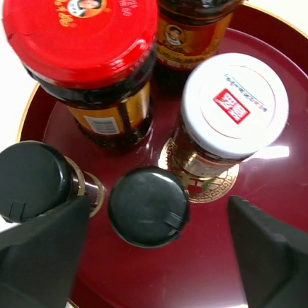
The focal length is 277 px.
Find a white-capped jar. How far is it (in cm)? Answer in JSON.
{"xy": [235, 104], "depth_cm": 15.7}
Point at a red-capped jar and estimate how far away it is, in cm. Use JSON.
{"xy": [79, 40], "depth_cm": 11.4}
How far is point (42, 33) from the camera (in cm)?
11.3
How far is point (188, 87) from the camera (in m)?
0.16
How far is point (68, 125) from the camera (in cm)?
24.5
